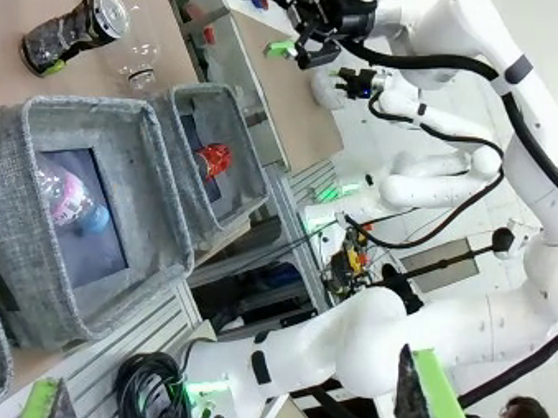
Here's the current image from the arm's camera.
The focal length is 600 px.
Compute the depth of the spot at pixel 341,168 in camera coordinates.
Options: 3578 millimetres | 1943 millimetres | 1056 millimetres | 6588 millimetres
3578 millimetres
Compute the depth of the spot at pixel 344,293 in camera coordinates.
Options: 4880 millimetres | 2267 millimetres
2267 millimetres
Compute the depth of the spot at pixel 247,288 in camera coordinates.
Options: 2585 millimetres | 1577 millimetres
2585 millimetres
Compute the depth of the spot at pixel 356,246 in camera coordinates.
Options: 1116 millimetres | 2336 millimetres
2336 millimetres
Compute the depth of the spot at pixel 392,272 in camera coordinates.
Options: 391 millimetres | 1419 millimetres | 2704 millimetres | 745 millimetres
2704 millimetres
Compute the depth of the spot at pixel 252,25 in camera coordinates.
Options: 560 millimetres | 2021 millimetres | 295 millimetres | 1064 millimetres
2021 millimetres
